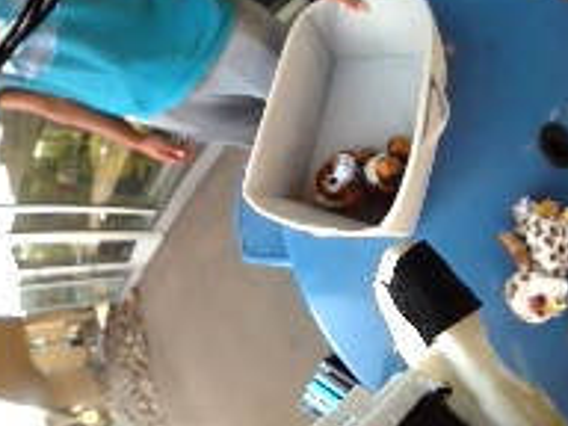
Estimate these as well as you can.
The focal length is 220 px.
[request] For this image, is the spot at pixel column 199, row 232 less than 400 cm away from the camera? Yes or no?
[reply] Yes
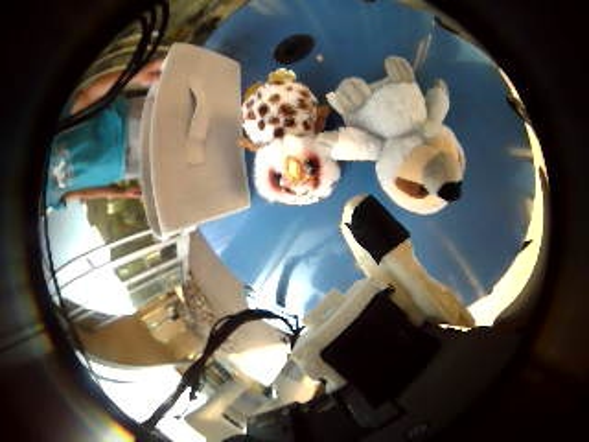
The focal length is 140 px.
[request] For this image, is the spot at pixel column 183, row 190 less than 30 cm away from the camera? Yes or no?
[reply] Yes
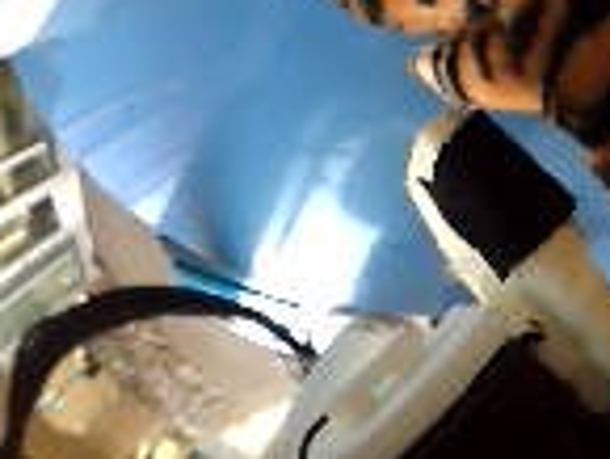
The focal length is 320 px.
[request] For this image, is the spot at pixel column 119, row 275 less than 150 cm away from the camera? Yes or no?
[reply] No
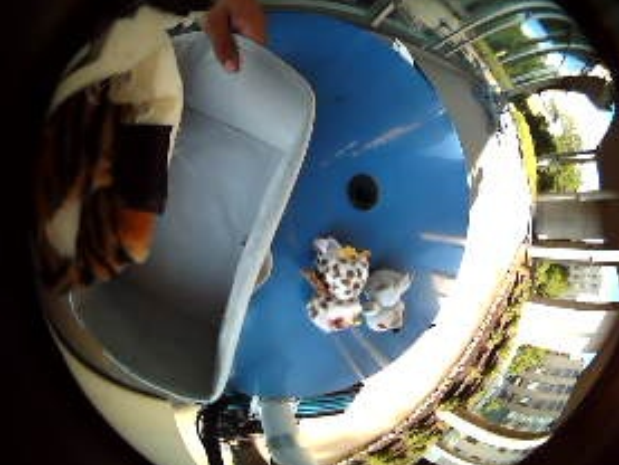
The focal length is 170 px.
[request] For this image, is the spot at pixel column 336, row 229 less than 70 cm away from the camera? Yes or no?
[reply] Yes
